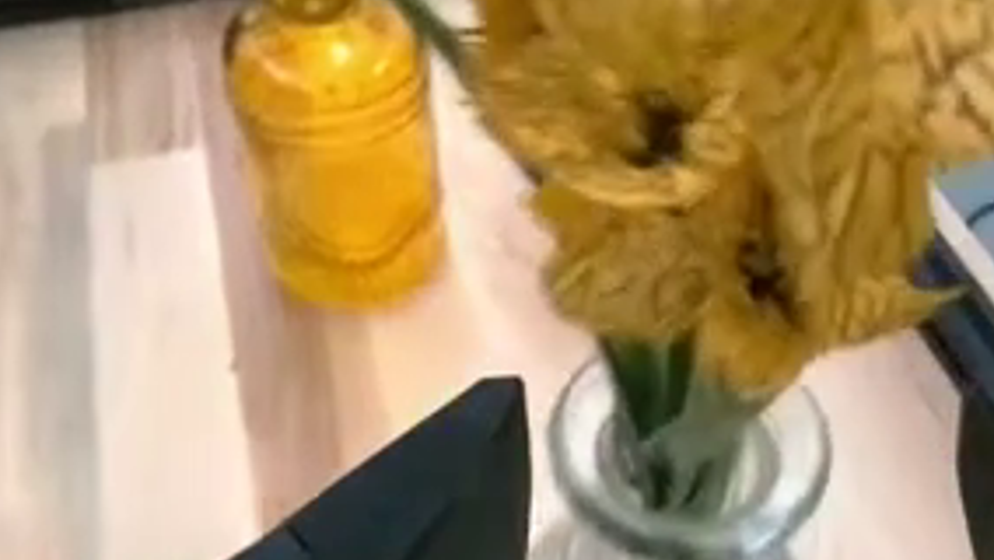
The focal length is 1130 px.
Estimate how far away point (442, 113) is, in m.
0.48
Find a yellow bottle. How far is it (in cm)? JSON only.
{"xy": [327, 57], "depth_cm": 33.6}
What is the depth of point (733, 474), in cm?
18.9
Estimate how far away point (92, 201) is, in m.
0.43
